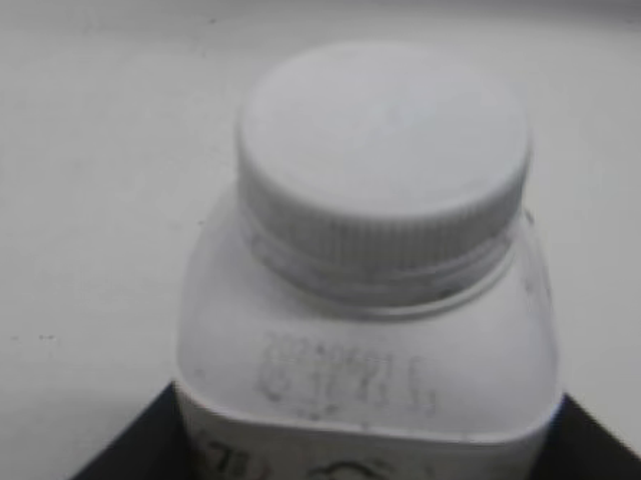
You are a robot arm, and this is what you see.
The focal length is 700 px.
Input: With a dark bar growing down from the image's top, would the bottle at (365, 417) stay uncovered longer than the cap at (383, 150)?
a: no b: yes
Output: b
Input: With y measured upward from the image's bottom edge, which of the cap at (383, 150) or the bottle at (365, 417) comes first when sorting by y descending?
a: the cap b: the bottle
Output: a
